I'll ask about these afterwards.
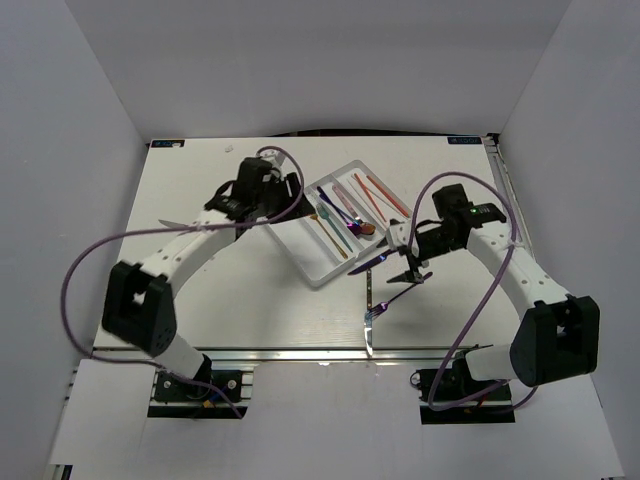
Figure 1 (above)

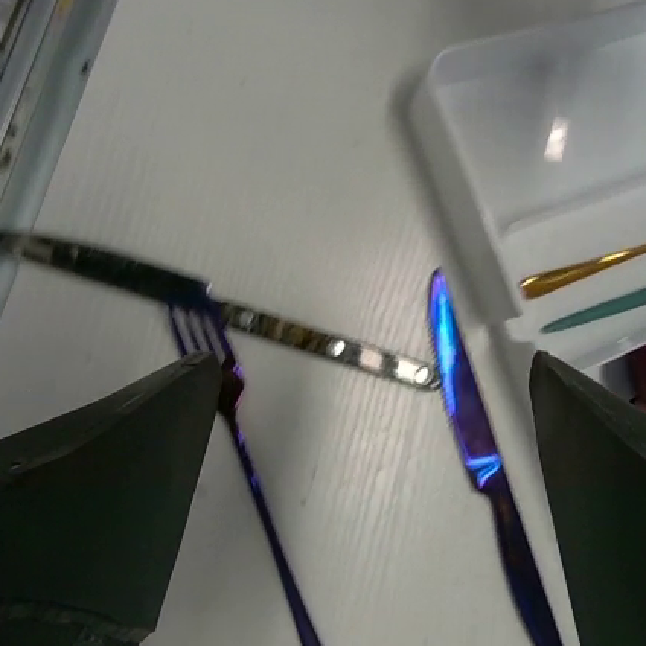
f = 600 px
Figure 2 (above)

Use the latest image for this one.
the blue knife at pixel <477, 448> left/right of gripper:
right
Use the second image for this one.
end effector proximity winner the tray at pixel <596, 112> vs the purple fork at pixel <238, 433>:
purple fork
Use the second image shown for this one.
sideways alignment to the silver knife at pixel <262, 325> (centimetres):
6.1 to the left
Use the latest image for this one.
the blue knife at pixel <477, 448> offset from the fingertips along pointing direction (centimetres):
5.6
